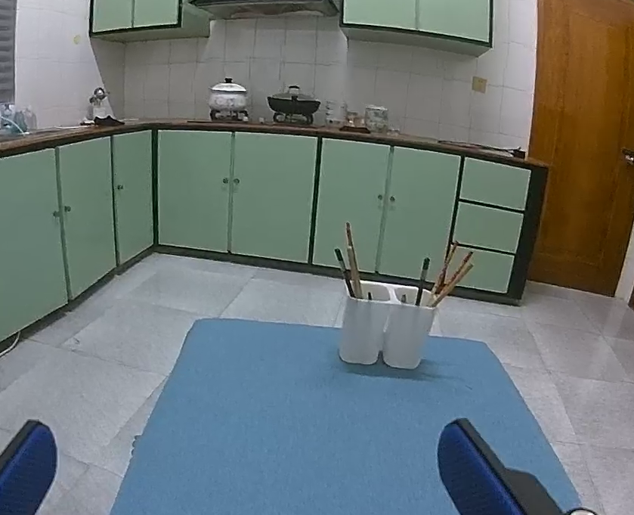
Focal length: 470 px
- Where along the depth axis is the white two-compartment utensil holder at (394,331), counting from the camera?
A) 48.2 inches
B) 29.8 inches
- B) 29.8 inches
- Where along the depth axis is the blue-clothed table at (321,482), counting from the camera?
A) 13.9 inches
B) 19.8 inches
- B) 19.8 inches
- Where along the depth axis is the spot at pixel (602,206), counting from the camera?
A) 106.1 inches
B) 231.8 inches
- A) 106.1 inches
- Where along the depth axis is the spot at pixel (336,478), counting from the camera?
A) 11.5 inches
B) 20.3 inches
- B) 20.3 inches
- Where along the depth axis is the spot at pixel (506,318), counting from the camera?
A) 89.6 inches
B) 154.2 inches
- A) 89.6 inches
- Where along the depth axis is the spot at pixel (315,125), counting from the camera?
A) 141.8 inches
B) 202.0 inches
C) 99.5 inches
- C) 99.5 inches
